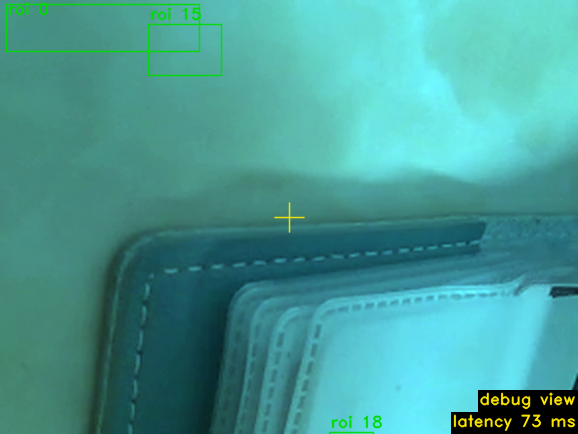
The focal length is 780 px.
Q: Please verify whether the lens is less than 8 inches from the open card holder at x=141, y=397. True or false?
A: True.
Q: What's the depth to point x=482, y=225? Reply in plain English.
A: 4.6 inches or so.
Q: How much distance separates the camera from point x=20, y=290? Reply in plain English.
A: I'd estimate 2.9 inches.
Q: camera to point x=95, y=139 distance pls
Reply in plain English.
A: That's 2.9 inches.
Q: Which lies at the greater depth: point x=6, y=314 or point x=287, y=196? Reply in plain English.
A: I think point x=287, y=196.
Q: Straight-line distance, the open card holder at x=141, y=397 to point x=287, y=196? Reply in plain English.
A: About 1.2 inches, straight-line.
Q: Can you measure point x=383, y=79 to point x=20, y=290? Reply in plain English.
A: I get 2.0 inches.
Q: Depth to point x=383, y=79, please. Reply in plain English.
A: Point x=383, y=79 sits about 3.9 inches away.
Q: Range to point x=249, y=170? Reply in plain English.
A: 3.5 inches, roughly.
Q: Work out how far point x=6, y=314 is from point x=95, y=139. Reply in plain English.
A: approx 0.8 inches
